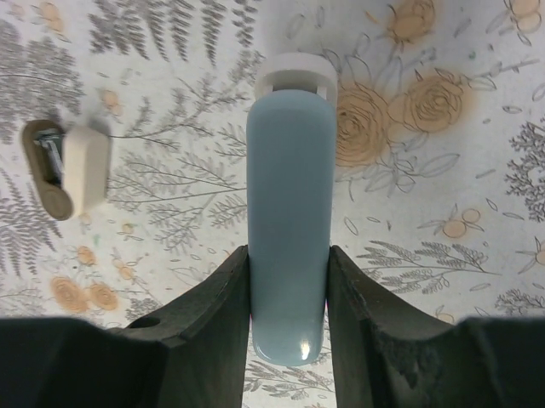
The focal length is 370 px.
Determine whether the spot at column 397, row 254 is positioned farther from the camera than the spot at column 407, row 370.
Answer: Yes
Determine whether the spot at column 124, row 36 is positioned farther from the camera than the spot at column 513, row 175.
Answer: Yes
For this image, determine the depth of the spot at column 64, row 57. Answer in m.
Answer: 0.239
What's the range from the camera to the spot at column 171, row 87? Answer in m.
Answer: 0.221
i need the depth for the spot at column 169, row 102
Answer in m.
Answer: 0.225
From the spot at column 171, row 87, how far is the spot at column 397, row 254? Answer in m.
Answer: 0.165
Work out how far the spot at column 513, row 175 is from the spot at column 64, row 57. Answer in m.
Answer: 0.270
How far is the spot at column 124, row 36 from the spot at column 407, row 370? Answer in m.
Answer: 0.233
